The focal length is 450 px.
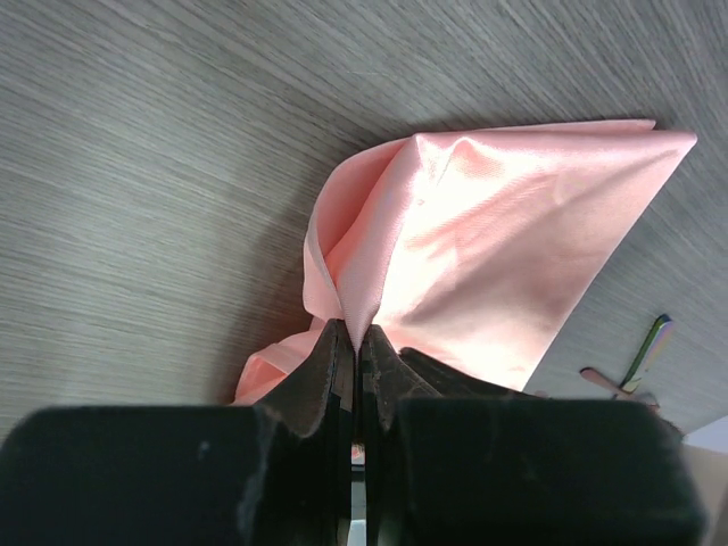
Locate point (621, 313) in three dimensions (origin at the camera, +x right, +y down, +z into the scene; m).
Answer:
(0.191, 0.028, 0.330)

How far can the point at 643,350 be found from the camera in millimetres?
388

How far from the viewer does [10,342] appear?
204 mm

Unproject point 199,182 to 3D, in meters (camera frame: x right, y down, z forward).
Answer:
(-0.062, -0.035, 0.167)

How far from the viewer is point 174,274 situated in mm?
197

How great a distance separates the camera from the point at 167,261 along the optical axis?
190mm

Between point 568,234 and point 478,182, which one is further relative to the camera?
point 568,234

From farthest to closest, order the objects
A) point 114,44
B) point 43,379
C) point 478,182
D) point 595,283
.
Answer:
point 595,283
point 43,379
point 478,182
point 114,44

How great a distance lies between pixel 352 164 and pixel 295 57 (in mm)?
44

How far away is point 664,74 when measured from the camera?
0.180 m

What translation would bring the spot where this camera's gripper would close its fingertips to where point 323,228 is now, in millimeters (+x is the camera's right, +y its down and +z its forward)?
(-14, -38, 33)

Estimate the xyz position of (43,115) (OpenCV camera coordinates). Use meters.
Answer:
(-0.099, -0.049, 0.136)

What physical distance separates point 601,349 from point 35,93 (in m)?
0.397

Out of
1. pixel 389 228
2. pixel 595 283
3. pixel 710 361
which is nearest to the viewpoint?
pixel 389 228

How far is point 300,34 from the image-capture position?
0.137 metres

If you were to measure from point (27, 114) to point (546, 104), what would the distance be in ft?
0.596

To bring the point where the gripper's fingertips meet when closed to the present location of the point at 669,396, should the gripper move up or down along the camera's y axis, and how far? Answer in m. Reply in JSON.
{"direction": "down", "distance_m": 0.124}

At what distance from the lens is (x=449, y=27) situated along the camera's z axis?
146 mm

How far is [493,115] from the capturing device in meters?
0.175

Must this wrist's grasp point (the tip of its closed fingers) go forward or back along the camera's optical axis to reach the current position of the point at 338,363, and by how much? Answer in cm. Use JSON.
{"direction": "back", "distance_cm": 4.3}

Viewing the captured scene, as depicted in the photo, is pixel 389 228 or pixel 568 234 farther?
pixel 568 234

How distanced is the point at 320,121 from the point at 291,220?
0.152ft

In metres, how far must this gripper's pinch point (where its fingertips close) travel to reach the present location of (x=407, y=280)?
0.086

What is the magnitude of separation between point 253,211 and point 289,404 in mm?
118

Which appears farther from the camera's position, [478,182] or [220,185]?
[478,182]

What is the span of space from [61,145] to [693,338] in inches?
19.11

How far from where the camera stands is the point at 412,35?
14.5cm
